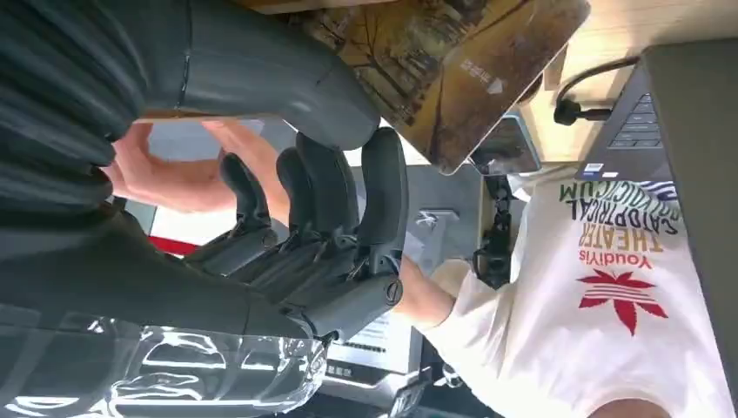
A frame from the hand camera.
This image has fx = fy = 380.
> The surface at (714,195) vs the surface at (674,76): is the first one nearer the camera?
yes
> Find the distance between the surface at (717,246) and the camera. Tell me briefly.
18.1cm, roughly.
> distance camera the surface at (660,44)
Tell me briefly.
Roughly 27.2cm.
> Give the depth of the surface at (700,159) relative to the camera. Tell me briefly.
It's 20.9cm away.
